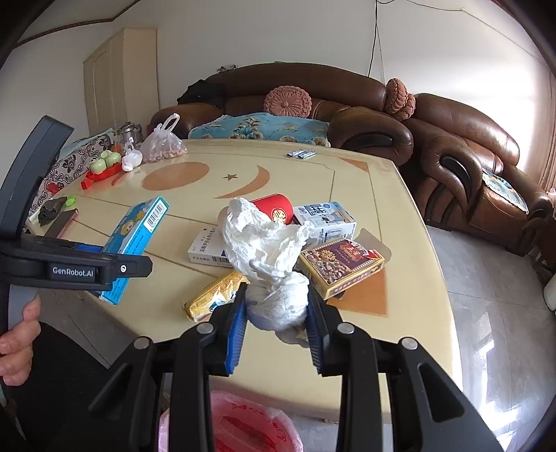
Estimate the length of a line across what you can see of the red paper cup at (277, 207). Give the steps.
Actual size ≈ 5.1 cm
Edges: (264, 196), (292, 220)
Size in the image = √((292 - 264)² + (220 - 196)²) = 37 px
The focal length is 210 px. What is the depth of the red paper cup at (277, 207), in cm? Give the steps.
Depth = focal length · actual size / size in the image = 210 · 5.1 / 37 = 28.9 cm
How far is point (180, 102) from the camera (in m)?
1.51
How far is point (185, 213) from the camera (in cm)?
38.6
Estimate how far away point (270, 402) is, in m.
0.16
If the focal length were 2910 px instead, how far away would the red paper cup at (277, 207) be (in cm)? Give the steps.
Depth = focal length · actual size / size in the image = 2910 · 5.1 / 37 = 401.1 cm
